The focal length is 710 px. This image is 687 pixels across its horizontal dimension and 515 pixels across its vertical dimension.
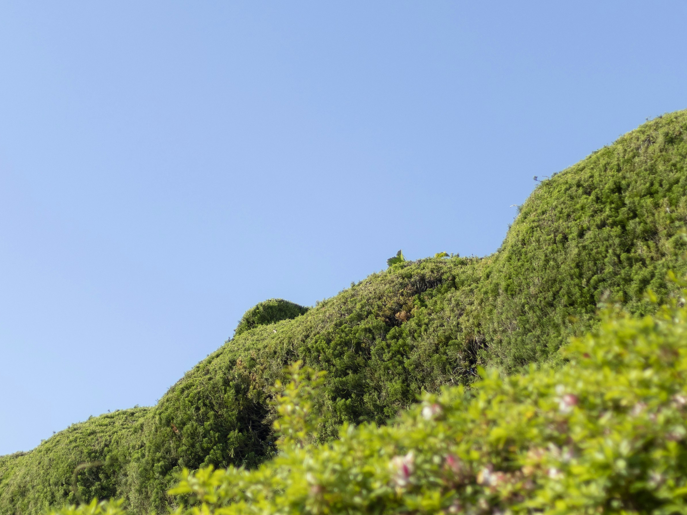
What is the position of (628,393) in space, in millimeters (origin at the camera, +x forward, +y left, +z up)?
(2895, -1147, -545)

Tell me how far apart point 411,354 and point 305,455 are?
221 inches

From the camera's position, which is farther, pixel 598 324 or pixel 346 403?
pixel 346 403

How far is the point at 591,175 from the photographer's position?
27.1 feet

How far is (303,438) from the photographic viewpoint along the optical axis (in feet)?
16.1

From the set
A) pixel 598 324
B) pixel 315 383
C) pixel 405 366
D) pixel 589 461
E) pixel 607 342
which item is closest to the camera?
pixel 589 461

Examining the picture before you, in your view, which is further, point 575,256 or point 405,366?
point 405,366

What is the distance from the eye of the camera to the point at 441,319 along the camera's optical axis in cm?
921

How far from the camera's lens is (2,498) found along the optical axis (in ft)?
41.4

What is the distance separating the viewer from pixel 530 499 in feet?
9.76

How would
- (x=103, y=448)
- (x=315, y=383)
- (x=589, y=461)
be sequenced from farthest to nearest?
(x=103, y=448), (x=315, y=383), (x=589, y=461)

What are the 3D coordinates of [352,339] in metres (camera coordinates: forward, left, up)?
(9.62, -0.11, -1.10)

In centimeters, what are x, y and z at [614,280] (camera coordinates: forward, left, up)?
(731, -277, -23)

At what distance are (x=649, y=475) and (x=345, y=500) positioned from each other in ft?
4.22

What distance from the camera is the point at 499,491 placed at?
3063mm

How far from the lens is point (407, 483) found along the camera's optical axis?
10.5 feet

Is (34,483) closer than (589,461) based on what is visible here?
No

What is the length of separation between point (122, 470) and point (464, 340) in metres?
5.86

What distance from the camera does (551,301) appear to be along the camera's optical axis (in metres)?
7.81

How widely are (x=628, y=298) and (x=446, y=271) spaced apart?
3250mm

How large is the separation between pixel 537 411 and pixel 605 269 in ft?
15.2

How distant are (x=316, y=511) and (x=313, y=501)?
0.04 meters

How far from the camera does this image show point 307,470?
3.36 meters
